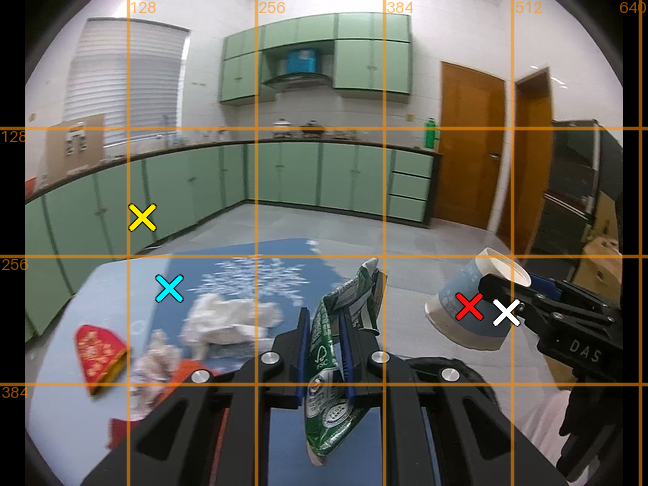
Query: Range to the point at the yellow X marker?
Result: about 130.7 cm
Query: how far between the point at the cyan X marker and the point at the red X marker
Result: about 43.7 cm
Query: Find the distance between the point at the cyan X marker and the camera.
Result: about 34.2 cm
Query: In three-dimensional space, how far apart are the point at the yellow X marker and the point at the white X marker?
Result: about 194.9 cm
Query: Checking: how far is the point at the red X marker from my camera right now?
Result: about 14.1 cm
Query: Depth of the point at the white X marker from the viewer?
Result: about 12.6 cm
